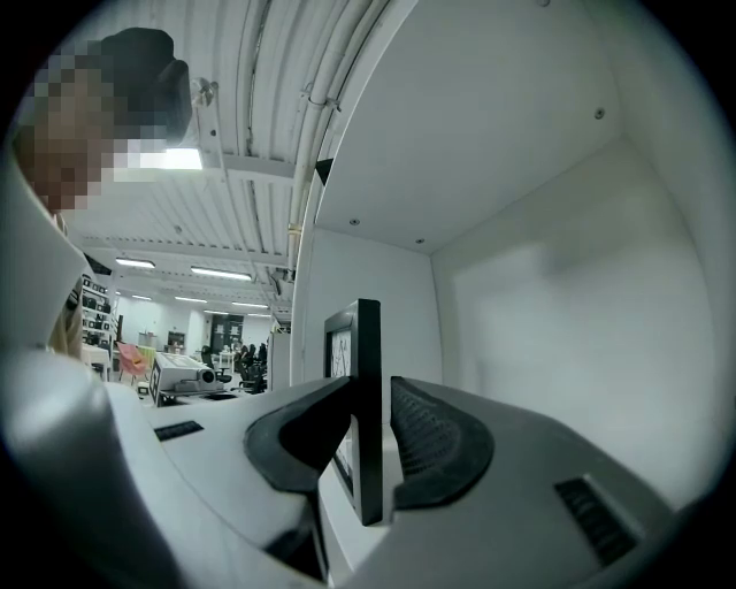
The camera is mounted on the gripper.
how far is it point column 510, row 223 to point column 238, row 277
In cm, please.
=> 368.7
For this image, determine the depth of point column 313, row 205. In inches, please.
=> 10.7
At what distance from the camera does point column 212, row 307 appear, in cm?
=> 327.2
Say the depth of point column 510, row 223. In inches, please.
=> 8.2
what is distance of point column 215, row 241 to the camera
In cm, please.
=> 232.0
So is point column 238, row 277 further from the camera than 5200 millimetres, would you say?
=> No.
